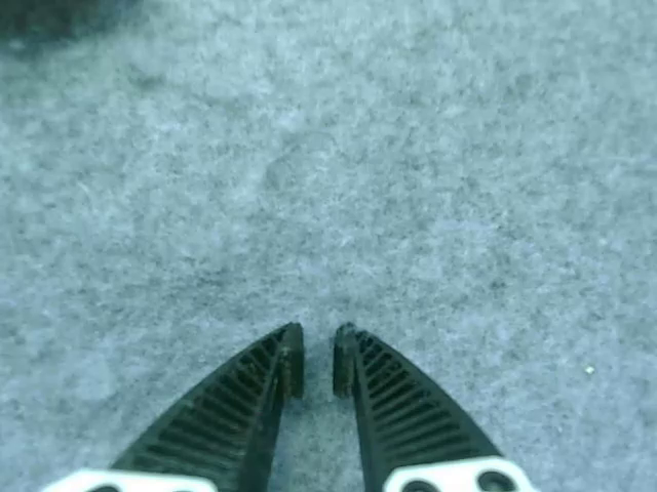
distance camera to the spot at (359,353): 10.6 cm
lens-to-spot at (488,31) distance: 12.4 cm
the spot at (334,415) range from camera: 11.9 cm
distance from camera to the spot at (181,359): 11.7 cm
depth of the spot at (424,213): 12.1 cm
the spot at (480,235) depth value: 12.2 cm
